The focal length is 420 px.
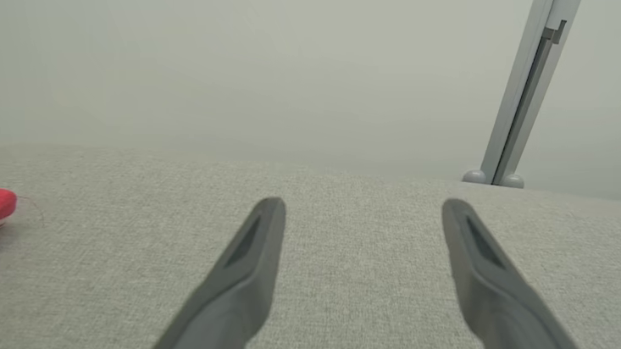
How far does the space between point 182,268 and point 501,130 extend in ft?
1.883

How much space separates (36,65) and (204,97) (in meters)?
0.265

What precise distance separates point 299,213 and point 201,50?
0.431 meters

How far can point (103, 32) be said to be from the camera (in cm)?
67.3

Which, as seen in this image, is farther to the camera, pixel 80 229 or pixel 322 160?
pixel 322 160

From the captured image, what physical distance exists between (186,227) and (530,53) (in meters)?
0.563

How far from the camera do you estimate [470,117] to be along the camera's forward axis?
2.145 ft

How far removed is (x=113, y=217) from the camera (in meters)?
0.314

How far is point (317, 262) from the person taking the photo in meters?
0.274

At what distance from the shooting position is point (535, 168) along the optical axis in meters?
0.682

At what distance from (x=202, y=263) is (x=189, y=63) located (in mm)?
484

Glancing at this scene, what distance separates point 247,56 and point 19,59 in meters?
0.363

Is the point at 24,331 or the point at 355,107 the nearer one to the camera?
the point at 24,331

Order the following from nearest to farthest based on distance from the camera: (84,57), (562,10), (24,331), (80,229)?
(24,331)
(80,229)
(562,10)
(84,57)

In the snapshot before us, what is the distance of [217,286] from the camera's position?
0.262 ft

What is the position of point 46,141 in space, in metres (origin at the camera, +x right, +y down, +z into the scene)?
(-0.448, -0.057, 0.778)

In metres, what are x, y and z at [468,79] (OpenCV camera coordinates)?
(0.249, -0.151, 0.625)

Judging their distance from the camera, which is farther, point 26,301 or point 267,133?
point 267,133

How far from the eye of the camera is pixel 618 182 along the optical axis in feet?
2.195

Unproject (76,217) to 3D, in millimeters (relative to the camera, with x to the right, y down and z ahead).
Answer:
(-161, 30, 313)

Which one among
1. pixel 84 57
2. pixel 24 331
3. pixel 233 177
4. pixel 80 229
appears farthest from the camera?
pixel 84 57

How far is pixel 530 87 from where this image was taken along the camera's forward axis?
0.628m

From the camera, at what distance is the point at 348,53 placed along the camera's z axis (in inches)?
25.00
